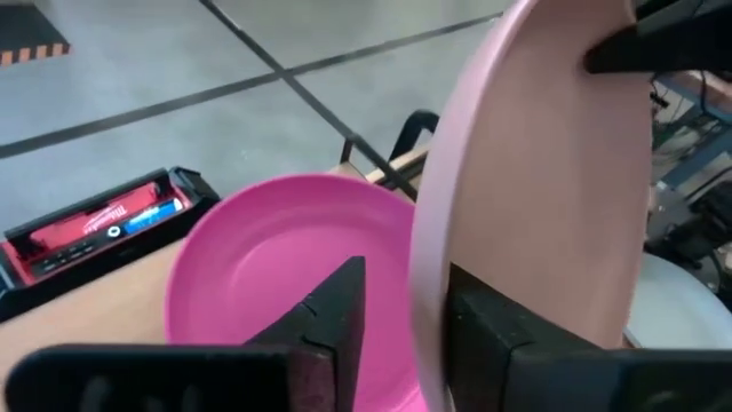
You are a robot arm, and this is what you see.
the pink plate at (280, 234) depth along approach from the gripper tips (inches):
6.2
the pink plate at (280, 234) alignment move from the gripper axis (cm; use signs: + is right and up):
(-7.6, -5.7)
